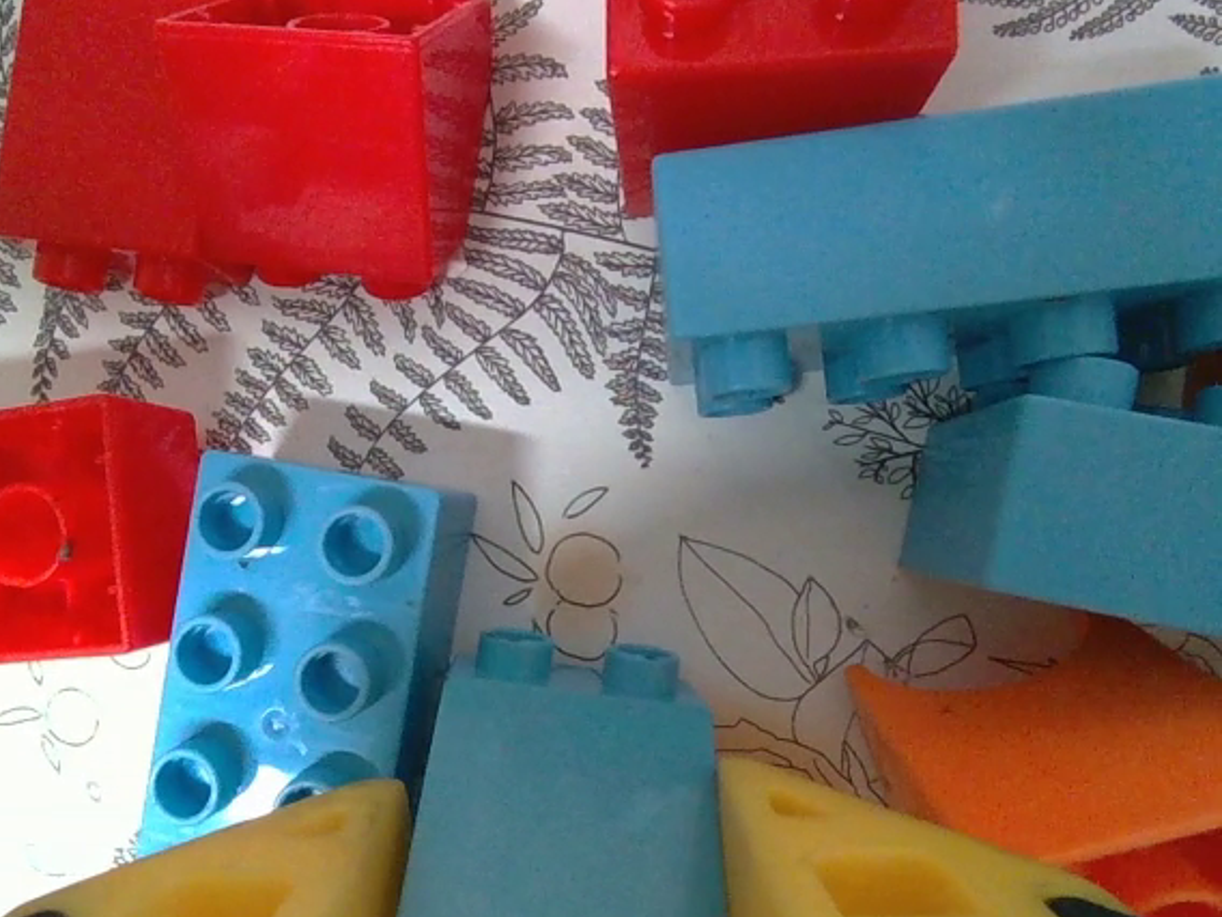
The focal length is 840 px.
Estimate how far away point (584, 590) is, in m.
0.116
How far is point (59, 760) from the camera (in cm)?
12.7
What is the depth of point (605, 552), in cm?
11.5
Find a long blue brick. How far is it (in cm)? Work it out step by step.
Pixel: (1061, 502)
Edges: (1058, 604), (1109, 361)
Size in the image = √((1109 - 1058)² + (604 - 361)²) = 248 px
True size ≈ 2.4 cm
Distance = focal length · true size / size in the image = 840 · 2.4 / 248 = 8.1 cm
